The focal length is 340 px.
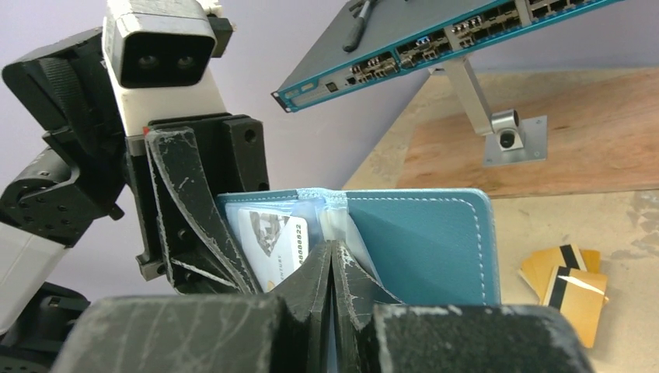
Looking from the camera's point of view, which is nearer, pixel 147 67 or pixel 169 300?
pixel 169 300

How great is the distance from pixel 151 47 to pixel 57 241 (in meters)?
0.214

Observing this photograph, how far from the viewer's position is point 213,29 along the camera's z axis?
164mm

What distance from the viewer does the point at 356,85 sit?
451 mm

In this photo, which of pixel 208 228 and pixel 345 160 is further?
pixel 345 160

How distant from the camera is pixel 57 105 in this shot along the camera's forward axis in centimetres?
21.2

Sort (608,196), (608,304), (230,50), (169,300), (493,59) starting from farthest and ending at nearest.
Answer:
1. (493,59)
2. (230,50)
3. (608,196)
4. (608,304)
5. (169,300)

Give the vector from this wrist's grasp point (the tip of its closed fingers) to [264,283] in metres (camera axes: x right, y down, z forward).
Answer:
(-0.034, 0.020, 0.021)

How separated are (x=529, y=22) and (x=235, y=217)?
313mm

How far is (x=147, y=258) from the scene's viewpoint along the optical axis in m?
0.202

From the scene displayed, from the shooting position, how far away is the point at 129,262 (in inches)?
25.74

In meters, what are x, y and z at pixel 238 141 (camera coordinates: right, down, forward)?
(-0.055, -0.028, 0.190)

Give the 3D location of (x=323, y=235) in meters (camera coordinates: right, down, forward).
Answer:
(-0.005, 0.018, 0.141)

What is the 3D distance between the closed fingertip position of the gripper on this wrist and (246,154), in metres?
0.082

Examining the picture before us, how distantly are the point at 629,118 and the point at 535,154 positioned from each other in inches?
5.07

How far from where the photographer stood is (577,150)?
0.507 m

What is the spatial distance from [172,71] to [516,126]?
0.521 m

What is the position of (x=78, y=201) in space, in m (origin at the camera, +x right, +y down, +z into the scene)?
(-0.190, 0.008, 0.246)

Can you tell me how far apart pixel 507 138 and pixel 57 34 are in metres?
0.710

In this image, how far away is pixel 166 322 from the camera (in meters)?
0.032

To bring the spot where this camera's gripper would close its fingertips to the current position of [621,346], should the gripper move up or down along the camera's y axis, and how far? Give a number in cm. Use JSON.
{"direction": "down", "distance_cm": 14.0}

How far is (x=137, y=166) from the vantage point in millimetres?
179

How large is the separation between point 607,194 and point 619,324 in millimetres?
177

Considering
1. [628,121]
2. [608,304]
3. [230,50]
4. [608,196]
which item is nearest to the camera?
[608,304]

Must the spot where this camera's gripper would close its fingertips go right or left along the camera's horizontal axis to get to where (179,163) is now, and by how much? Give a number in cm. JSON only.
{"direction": "left", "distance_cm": 7.7}

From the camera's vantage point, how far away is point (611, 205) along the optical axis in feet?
1.464

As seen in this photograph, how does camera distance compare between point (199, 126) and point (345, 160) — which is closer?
point (199, 126)
